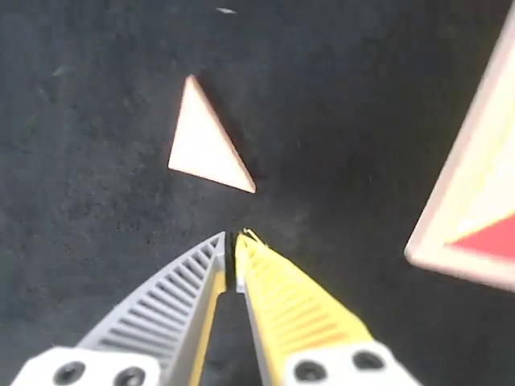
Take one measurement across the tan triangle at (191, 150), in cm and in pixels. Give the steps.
Real size ≈ 2.7 cm
Opposite edges: (168, 163), (226, 131)
Apparent size = √((226 − 168)² + (163 − 131)²) = 66 px
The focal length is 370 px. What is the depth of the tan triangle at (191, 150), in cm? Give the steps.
Depth = focal length × real size / apparent size = 370 × 2.7 / 66 = 15.1 cm
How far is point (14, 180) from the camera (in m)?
0.150
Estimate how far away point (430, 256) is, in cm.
16.0
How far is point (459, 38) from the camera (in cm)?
12.7
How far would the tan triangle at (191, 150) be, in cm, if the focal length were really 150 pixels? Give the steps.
Depth = focal length × real size / apparent size = 150 × 2.7 / 66 = 6.1 cm
